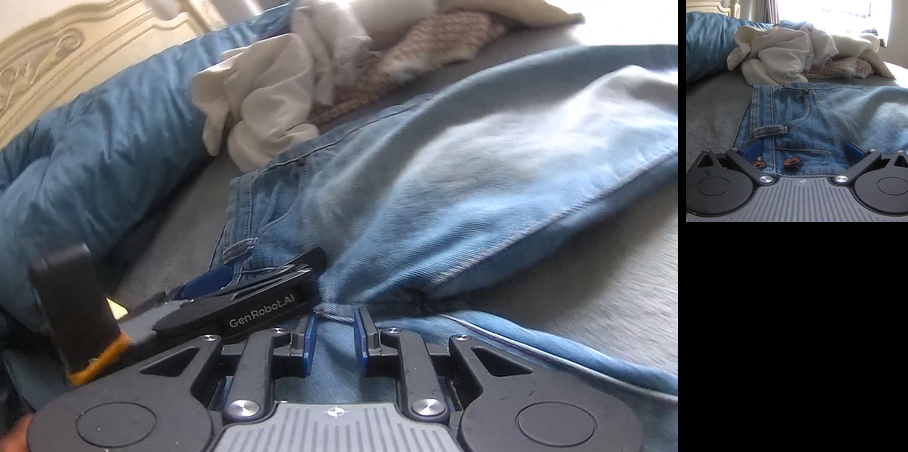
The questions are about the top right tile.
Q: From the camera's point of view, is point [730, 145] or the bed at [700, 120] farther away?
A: The bed at [700, 120] is the farther one.
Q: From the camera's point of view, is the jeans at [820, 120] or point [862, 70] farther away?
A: Point [862, 70] is the farther one.
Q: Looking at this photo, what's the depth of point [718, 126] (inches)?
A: It's about 7 in away.
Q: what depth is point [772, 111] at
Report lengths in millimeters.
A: It's 192 mm away.
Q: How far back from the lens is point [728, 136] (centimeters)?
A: Point [728, 136] sits about 16 cm away.
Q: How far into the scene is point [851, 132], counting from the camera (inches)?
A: That's 6 in.
